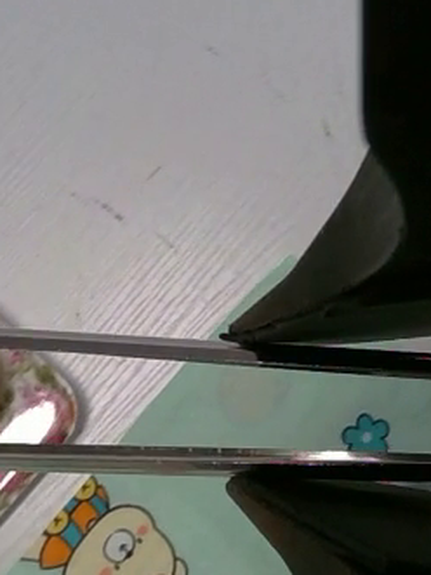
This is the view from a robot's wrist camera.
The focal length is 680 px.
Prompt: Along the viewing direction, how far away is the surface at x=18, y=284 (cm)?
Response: 38.3 cm

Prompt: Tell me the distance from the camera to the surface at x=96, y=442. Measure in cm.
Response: 37.0 cm

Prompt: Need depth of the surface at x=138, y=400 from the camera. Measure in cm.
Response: 37.2 cm

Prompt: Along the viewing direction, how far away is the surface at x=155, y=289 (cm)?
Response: 38.1 cm

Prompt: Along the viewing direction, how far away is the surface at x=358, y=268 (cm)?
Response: 8.2 cm

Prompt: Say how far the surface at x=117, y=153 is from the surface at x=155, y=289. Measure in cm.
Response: 8.0 cm

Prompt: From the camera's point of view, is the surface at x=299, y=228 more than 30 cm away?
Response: Yes

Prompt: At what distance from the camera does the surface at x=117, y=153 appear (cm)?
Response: 39.3 cm

